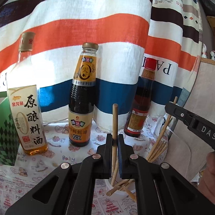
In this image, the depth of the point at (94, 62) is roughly 7.3 in.
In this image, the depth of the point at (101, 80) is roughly 7.9 in.
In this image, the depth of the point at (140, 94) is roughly 11.3 in.
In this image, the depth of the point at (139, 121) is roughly 12.0 in.
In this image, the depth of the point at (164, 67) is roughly 9.7 in.
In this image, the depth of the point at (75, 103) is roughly 8.1 in.
